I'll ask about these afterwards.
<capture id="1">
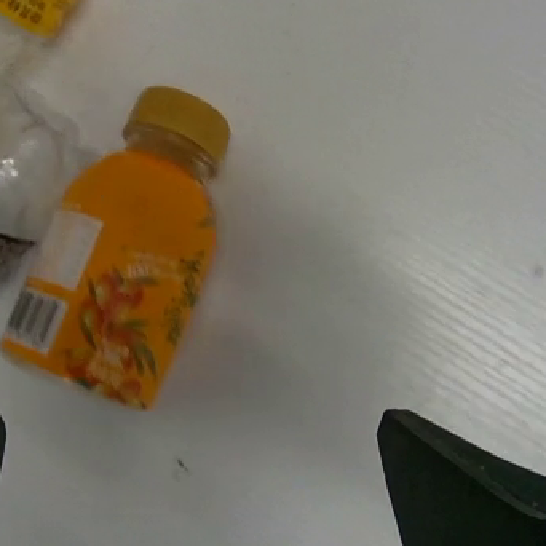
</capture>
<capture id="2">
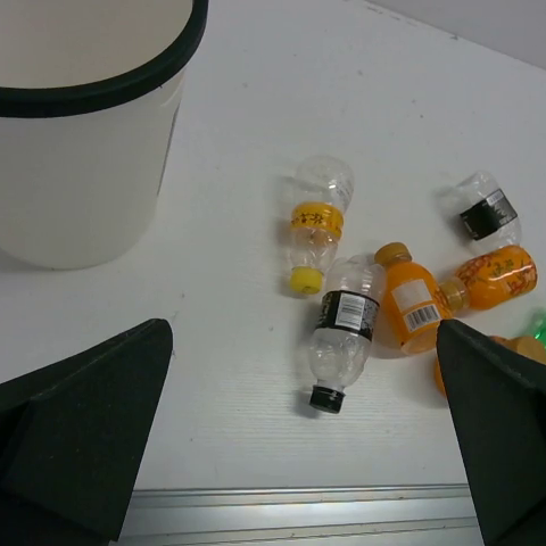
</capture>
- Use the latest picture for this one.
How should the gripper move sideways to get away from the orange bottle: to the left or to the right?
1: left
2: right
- 1: left
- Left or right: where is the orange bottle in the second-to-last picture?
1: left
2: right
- 1: left
